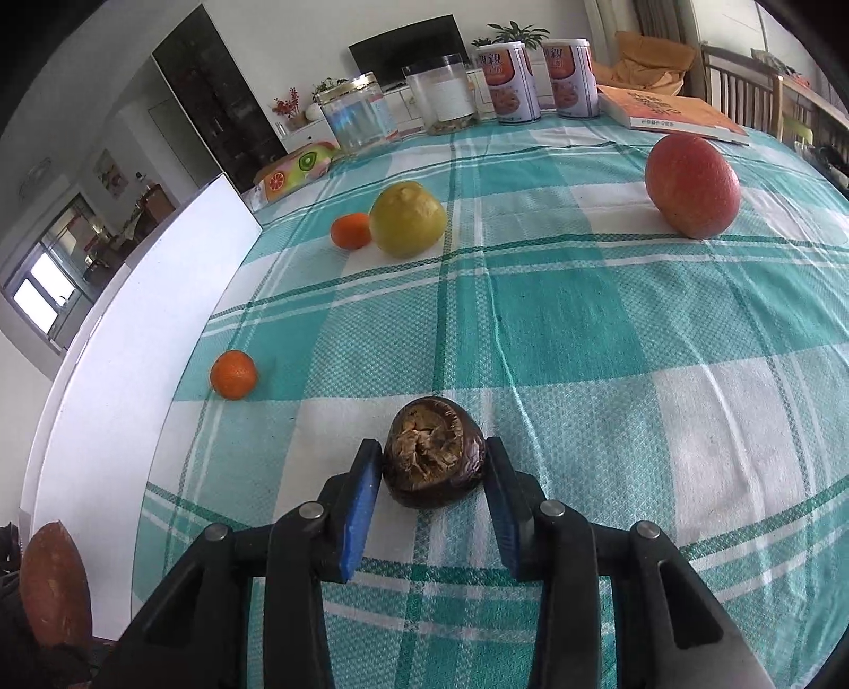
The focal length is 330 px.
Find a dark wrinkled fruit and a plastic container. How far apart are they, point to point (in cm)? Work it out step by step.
Dark wrinkled fruit: at (433, 451), depth: about 10.4 cm
Plastic container: at (443, 98), depth: about 32.6 cm
Offset in the image plane: about 38.1 cm
Depth offset = 32.6 - 10.4 = 22.2 cm
Distance = sqrt(offset in the image plane^2 + depth offset^2) = sqrt(38.1^2 + 22.2^2) = 44.1 cm
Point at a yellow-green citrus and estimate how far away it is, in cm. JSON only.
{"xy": [407, 219], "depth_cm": 18.3}
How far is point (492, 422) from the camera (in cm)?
13.0
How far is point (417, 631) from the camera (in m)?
0.090
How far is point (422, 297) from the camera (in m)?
0.184
